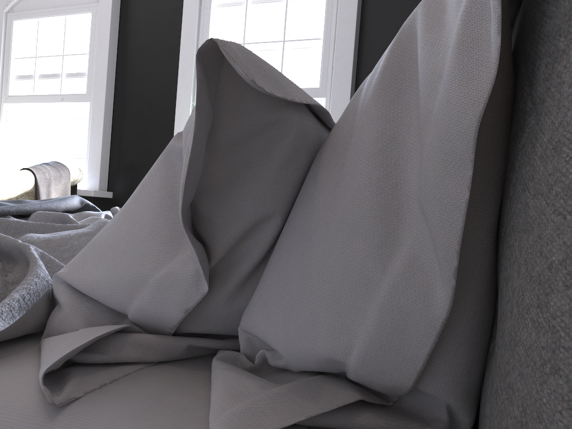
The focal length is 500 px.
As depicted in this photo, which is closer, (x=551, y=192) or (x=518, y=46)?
(x=551, y=192)

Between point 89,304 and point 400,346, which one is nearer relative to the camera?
point 400,346

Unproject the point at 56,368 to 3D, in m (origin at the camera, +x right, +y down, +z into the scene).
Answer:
(-0.26, 0.16, 0.56)

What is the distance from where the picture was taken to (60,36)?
5.77 m

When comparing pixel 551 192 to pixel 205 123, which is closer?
pixel 551 192

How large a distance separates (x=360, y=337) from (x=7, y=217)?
6.06ft

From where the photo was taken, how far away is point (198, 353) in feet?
2.33

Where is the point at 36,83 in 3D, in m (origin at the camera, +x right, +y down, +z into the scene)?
(-2.97, -1.68, 5.91)

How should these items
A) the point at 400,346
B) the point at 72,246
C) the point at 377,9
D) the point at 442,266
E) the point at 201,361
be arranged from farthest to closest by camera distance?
the point at 377,9 > the point at 72,246 > the point at 201,361 > the point at 400,346 > the point at 442,266

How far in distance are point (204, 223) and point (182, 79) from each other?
15.7ft

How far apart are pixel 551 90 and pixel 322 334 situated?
32 cm

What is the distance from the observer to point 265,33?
15.7ft

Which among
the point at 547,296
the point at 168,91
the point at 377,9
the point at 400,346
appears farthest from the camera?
the point at 168,91

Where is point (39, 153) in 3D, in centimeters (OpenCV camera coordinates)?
(-295, -85, 594)

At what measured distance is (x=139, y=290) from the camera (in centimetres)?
66

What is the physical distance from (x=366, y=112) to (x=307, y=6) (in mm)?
4533

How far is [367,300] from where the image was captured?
19.5 inches

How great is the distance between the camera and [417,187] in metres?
0.47

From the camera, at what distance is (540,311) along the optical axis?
1.06 feet

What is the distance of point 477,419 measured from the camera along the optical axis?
0.66 m

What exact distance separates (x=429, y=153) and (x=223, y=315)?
37cm

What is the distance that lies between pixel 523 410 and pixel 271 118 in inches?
15.5

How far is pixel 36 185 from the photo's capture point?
419 cm
